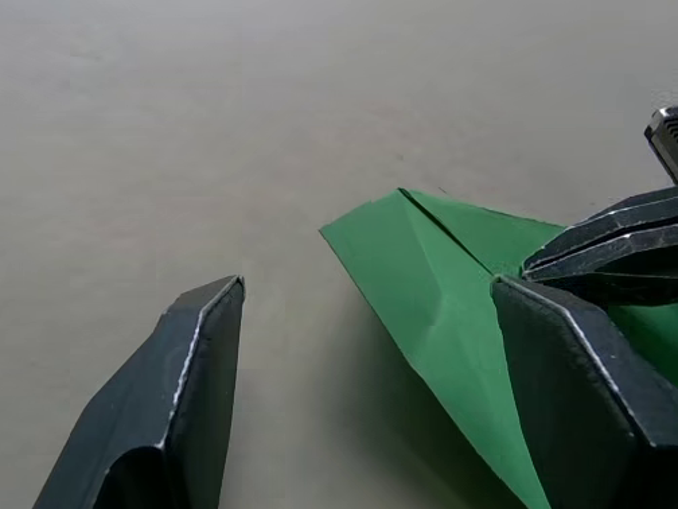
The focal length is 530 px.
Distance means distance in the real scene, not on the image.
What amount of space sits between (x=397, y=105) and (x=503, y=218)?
6.7 cm

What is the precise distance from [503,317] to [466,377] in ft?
0.071

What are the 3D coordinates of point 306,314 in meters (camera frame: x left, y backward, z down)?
(0.008, -0.128, 0.014)

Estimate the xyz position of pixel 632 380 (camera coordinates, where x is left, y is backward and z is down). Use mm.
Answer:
(-36, -64, 15)

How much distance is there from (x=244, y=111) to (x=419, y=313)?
0.093 meters

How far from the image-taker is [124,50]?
16.8 centimetres

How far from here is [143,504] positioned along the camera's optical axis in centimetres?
5.9

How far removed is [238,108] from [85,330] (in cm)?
9.0

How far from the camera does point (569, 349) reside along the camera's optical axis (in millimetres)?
71

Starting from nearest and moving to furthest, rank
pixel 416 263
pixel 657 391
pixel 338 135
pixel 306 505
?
1. pixel 657 391
2. pixel 306 505
3. pixel 416 263
4. pixel 338 135

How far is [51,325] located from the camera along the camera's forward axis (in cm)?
10.6

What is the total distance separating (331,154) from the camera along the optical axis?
0.173 metres

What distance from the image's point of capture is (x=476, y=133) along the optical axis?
20.9 centimetres

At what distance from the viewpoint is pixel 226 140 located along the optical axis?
159 mm

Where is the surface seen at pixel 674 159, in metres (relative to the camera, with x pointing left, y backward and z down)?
(-0.118, -0.187, -0.033)

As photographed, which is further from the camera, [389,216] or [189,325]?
[389,216]

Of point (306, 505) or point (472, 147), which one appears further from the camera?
point (472, 147)

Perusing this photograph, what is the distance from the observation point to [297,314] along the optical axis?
5.01 inches

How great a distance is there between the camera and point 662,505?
0.193 feet

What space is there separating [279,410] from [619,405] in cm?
6.8

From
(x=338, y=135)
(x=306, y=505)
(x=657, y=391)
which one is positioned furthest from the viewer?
(x=338, y=135)

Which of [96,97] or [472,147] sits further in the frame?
[472,147]
